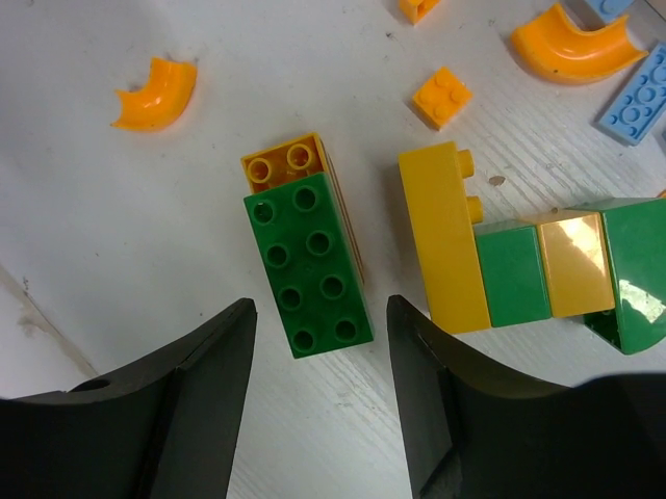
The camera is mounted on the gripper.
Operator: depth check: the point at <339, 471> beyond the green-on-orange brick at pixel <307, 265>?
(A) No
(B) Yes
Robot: B
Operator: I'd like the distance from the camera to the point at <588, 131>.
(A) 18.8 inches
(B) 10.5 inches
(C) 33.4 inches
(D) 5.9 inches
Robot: D
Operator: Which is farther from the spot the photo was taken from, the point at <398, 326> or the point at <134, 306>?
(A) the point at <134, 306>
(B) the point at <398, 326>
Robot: A
